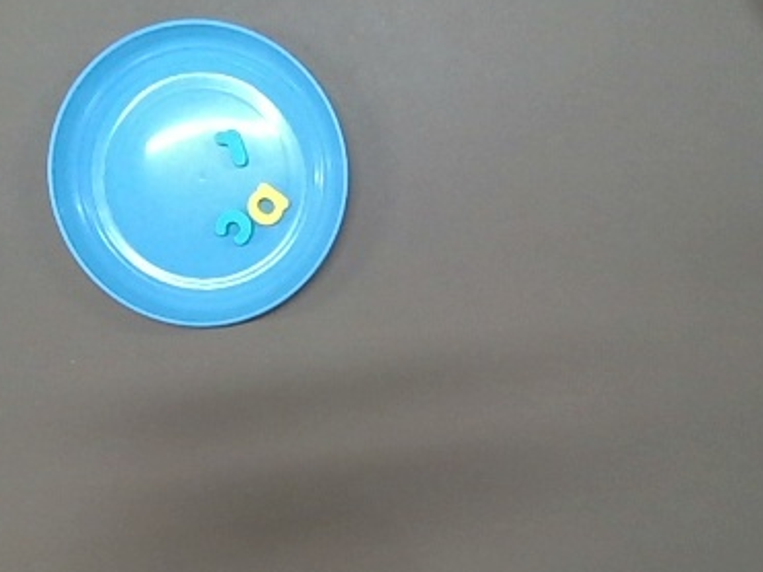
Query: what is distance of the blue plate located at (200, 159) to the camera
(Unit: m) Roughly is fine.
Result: about 0.54 meters
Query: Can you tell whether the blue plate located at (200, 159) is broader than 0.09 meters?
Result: yes
